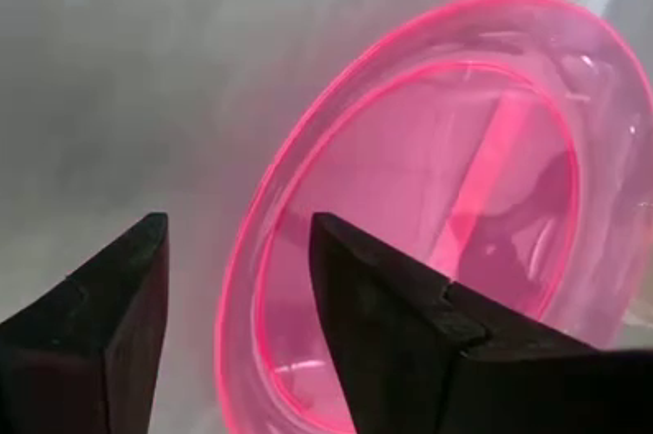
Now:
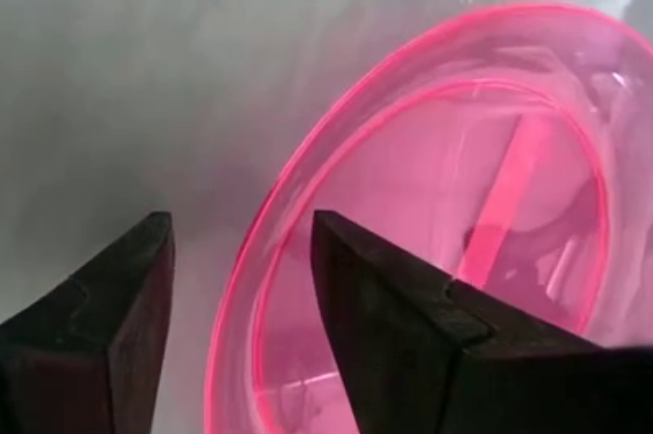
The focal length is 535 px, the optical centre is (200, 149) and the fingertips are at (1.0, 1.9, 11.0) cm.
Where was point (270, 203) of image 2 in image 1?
[267, 181]
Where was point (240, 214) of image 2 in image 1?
[239, 193]
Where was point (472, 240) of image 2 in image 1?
[451, 216]
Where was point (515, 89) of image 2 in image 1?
[498, 71]
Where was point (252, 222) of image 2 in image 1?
[250, 202]
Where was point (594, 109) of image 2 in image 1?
[569, 93]
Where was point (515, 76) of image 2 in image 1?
[496, 58]
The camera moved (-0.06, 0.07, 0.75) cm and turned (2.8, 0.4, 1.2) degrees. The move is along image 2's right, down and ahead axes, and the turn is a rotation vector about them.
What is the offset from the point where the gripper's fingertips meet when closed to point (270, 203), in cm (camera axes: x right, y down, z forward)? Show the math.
In image 1: (267, 181)
Lens distortion: small
Corrected for the turn = (267, 181) rotated by (-2.8, -0.4, -1.2) degrees = (264, 206)
Shift in x = 264 − 270 = -6 px, too small to triangulate
Depth ≈ 12.2 cm
Right of the camera = (x − centre x) × depth ÷ focal length = (270 − 200) × 12.2 ÷ 535 = 1.6 cm
Down from the camera = (y − centre y) × depth ÷ focal length = (203 − 149) × 12.2 ÷ 535 = 1.2 cm
From the fingertips = (right, down, depth) − fingertips = (1.6, 1.2, 12.2) − (1.0, 1.9, 11.0) = (0.6, -0.7, 1.2) cm
Between the fingers? maybe
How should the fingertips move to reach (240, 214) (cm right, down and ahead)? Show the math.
In image 1: (239, 193)
Lens distortion: small
Corrected for the turn = (239, 193) rotated by (-2.8, -0.4, -1.2) degrees = (237, 219)
Shift in y = 219 − 214 = 5 px, too small to triangulate
Depth ≈ 12.1 cm
Right of the camera = (x − centre x) × depth ÷ focal length = (240 − 200) × 12.1 ÷ 535 = 0.9 cm
Down from the camera = (y − centre y) × depth ÷ focal length = (214 − 149) × 12.1 ÷ 535 = 1.5 cm
From the fingertips = (right, down, depth) − fingertips = (0.9, 1.5, 12.1) − (1.0, 1.9, 11.0) = (-0.1, -0.4, 1.1) cm
Between the fingers? maybe
